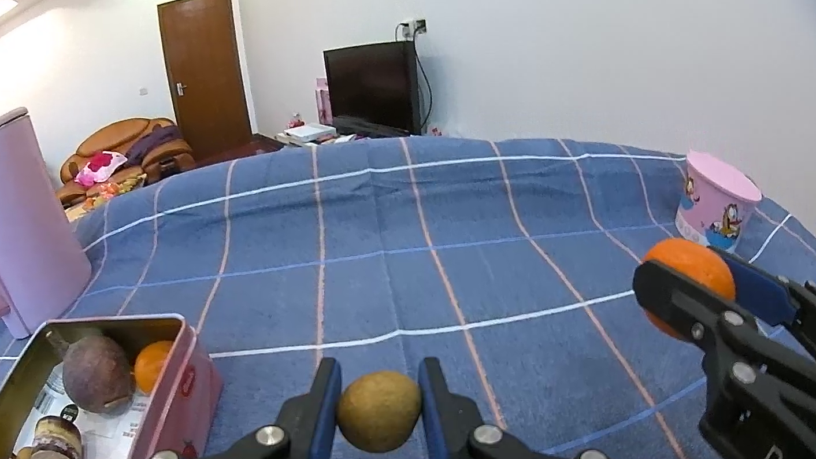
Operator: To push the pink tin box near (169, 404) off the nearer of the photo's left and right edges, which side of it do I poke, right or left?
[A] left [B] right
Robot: [B] right
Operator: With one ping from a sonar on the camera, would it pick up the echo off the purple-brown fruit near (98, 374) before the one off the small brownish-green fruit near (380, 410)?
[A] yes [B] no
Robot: [B] no
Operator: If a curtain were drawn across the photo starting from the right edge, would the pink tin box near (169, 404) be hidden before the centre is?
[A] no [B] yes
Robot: [A] no
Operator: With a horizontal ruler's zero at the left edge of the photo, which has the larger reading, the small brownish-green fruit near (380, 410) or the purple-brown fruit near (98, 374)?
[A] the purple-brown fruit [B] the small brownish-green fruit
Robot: [B] the small brownish-green fruit
